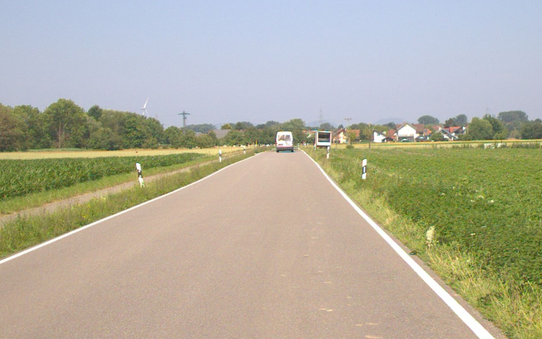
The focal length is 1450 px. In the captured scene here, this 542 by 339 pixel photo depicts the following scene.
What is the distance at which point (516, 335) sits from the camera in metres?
11.1

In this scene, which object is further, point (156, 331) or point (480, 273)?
point (480, 273)

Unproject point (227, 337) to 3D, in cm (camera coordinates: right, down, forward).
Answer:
(-34, 131, 1138)

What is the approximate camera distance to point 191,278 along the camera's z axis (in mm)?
16122

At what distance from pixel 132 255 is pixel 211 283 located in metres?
4.91

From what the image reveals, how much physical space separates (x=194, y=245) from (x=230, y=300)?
7.58 m

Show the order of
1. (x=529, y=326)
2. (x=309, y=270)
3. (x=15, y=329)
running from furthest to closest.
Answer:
(x=309, y=270), (x=15, y=329), (x=529, y=326)

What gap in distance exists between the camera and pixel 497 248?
15.3 metres

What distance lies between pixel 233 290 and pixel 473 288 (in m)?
2.44

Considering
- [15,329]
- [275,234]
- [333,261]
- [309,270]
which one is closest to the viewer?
[15,329]

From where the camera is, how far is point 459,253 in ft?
58.9

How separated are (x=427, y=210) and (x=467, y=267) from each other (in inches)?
374

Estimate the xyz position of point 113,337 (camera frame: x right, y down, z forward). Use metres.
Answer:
(-1.24, 1.31, 11.44)

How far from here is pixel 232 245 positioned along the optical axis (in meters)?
21.0

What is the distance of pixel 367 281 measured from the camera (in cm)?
1577

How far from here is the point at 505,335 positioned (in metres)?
11.3

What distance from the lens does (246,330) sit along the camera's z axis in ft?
38.3

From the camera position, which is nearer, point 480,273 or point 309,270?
point 480,273

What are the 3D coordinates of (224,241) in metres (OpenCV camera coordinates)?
(-0.71, 1.09, 22.16)

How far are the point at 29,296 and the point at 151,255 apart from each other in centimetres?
510

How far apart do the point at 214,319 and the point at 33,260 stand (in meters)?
8.36

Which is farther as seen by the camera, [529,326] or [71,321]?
[71,321]

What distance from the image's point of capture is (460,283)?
15348mm
